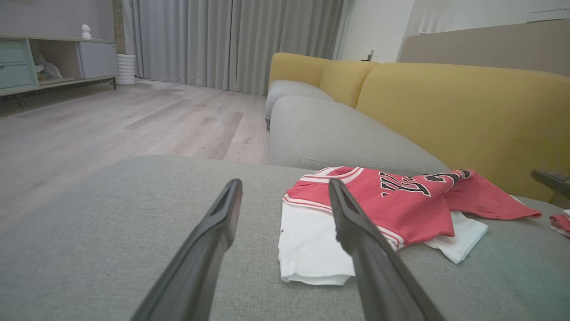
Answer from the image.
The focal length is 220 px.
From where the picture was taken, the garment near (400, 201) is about 29 cm away.
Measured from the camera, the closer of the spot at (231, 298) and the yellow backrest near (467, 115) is the spot at (231, 298).
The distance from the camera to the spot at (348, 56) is 274 cm.
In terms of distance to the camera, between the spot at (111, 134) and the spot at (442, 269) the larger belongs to the spot at (111, 134).
